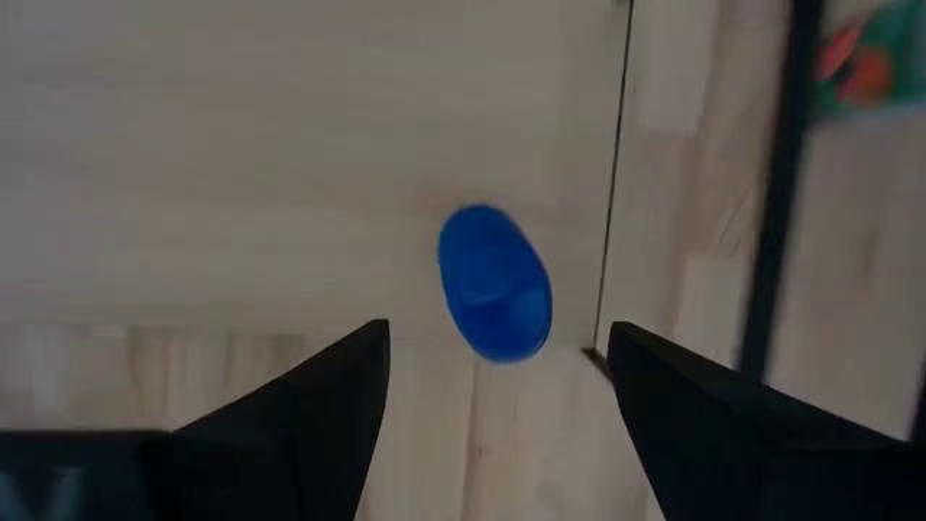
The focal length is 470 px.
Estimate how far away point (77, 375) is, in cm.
30.8
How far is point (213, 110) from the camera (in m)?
0.25
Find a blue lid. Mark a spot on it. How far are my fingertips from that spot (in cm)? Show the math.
Where the fingertips would meet: at (509, 346), depth ≈ 11.0 cm
Blue lid: at (495, 282), depth ≈ 17.6 cm
Ahead = object depth − fingertip depth = 17.6 − 11.0 = 6.6 cm
Right of the fingertips ≈ 0.1 cm
Down from the fingertips ≈ -1.2 cm
Total distance = √(ahead² + right² + down²) = √(6.6² + 0.1² + (-1.2)²) = 6.7 cm
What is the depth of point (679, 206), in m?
0.32
